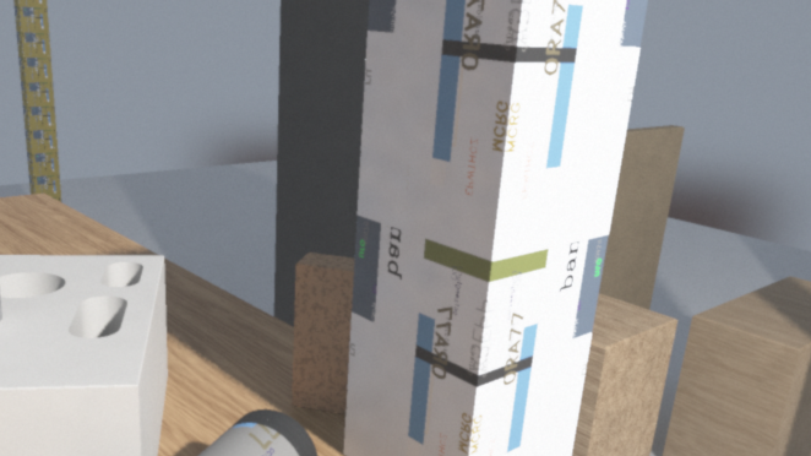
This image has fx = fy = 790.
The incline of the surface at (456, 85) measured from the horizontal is 90°.
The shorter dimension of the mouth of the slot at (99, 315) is 23 mm.
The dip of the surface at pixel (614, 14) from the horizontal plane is 90°.
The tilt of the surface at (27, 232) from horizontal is 0°.
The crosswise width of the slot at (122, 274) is 20 mm.
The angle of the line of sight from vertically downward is 75°.
